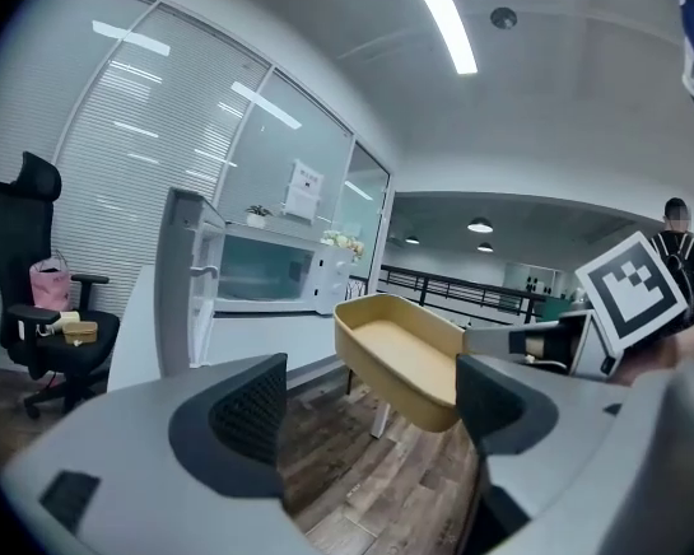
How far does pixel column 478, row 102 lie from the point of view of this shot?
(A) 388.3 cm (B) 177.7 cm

B

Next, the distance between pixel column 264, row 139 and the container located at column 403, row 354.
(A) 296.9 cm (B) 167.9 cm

B

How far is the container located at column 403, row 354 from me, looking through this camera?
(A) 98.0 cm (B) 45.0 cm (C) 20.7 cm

C

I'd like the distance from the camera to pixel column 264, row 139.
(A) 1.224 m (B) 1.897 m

A

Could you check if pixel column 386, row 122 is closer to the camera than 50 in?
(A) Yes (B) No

B

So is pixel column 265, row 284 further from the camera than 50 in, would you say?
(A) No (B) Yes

A

